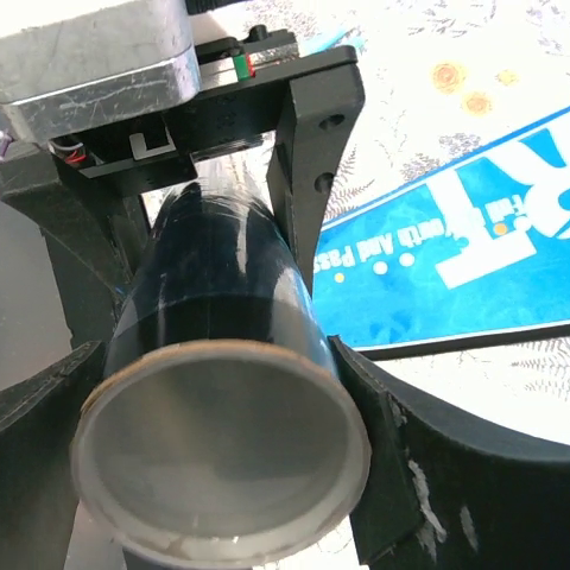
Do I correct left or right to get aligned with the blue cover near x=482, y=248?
right
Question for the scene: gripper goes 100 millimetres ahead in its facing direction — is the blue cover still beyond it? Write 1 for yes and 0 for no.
1
